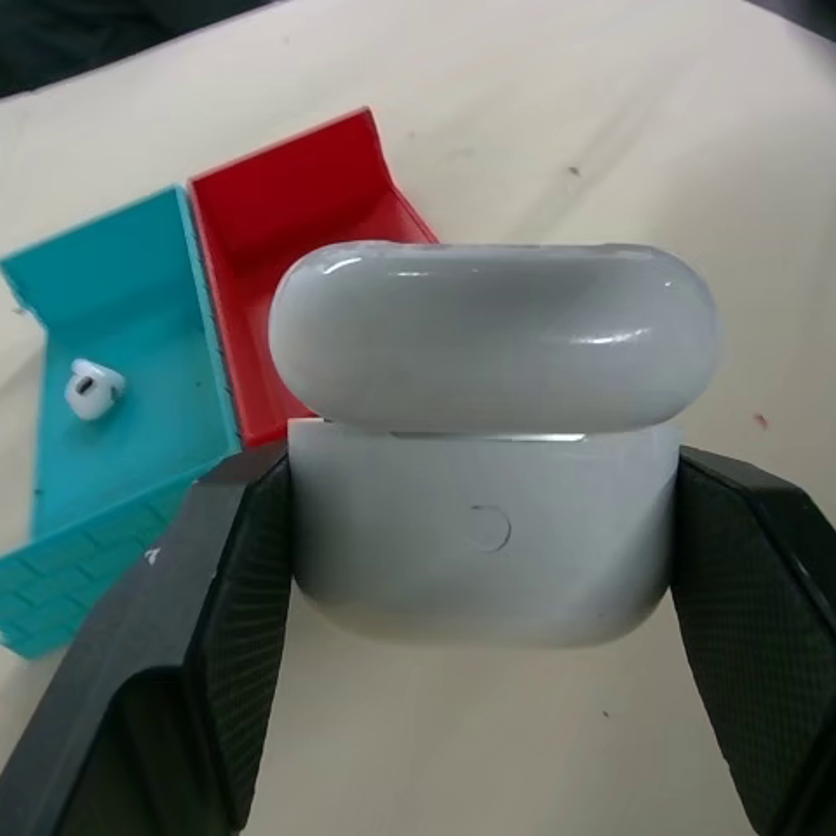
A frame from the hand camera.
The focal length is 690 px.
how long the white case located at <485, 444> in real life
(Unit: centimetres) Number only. 4.8
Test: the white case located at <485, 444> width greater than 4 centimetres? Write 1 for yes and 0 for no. 0
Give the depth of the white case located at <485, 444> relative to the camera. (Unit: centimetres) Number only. 8.4
